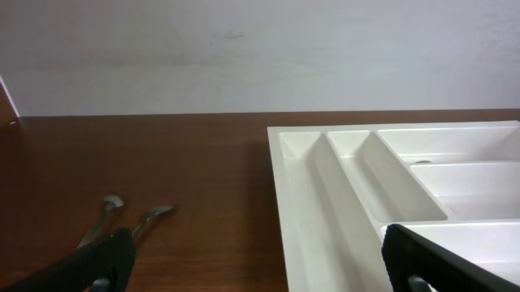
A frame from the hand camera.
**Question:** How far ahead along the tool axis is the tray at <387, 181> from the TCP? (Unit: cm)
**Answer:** 25

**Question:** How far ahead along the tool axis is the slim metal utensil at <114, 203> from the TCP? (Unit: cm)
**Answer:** 21

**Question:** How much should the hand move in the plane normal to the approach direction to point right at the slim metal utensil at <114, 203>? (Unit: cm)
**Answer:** left: 20 / down: 15

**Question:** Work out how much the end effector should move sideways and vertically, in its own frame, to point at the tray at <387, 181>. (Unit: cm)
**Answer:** right: 18 / down: 14

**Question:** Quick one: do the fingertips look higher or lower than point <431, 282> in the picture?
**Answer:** higher

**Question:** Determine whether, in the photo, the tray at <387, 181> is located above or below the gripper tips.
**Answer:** above

